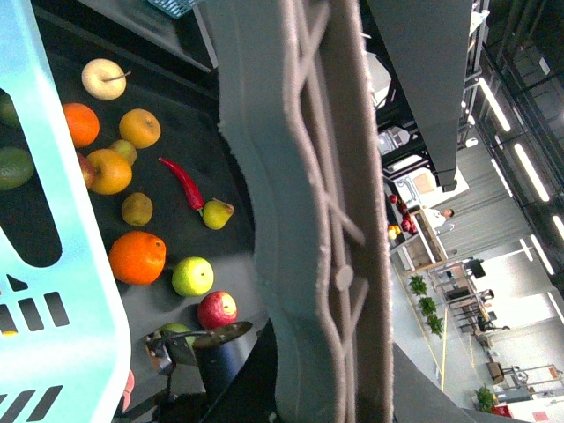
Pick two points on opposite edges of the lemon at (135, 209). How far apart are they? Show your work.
Actual span: about 5.4 cm
Opposite edges: (122, 209), (152, 209)
Span in the image = 152 - 122 = 30 px
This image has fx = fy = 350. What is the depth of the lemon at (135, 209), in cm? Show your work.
Distance from the camera = focal length * actual span / span in the image = 350 * 5.4 / 30 = 63.0 cm
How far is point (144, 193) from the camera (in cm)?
73.6
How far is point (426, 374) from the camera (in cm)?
7.4
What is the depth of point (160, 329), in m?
0.614
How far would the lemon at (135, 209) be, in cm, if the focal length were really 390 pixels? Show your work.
Distance from the camera = focal length * actual span / span in the image = 390 * 5.4 / 30 = 70.2 cm
